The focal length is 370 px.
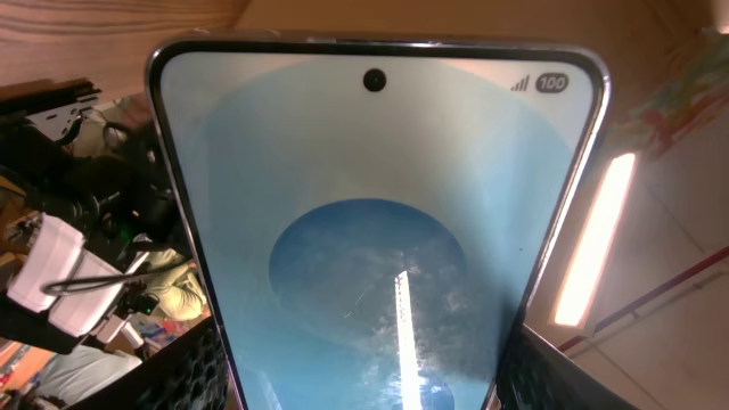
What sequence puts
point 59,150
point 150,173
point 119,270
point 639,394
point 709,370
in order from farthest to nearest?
1. point 639,394
2. point 709,370
3. point 119,270
4. point 59,150
5. point 150,173

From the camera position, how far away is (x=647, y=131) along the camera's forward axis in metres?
1.833

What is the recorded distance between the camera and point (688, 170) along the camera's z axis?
5.508 ft

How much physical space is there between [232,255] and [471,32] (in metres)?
0.817

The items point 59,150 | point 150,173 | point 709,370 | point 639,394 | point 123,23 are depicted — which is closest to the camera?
point 150,173

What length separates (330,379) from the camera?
9.2 centimetres

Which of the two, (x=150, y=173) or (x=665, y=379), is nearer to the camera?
(x=150, y=173)

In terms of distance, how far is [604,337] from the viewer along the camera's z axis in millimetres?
1749

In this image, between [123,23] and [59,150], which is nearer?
[59,150]

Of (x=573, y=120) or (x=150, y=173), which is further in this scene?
(x=150, y=173)

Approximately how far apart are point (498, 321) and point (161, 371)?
66 millimetres

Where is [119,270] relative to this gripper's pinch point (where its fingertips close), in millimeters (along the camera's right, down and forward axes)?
(-305, 46, 360)

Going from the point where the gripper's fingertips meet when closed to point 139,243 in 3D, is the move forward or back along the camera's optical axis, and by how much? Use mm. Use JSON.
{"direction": "forward", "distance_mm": 333}

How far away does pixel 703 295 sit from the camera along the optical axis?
5.090 feet

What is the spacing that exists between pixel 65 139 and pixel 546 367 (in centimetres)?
64.0

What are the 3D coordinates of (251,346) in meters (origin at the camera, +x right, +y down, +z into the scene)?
(-0.027, 0.033, 0.087)

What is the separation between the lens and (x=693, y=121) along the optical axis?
5.600 feet

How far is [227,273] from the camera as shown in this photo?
76 millimetres

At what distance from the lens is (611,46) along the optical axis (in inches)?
28.90

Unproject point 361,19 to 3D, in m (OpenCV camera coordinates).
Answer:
(-0.008, -0.396, 0.781)

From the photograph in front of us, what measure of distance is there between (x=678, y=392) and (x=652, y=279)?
0.467m

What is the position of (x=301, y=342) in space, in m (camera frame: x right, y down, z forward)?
(-0.015, 0.031, 0.085)

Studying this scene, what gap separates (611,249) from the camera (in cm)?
152.7

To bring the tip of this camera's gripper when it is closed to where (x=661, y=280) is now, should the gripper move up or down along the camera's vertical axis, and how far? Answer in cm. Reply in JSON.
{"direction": "down", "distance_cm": 30.3}

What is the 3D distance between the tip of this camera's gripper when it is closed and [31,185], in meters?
0.469

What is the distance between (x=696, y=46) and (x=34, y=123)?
1092mm

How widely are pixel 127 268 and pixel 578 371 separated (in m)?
0.510
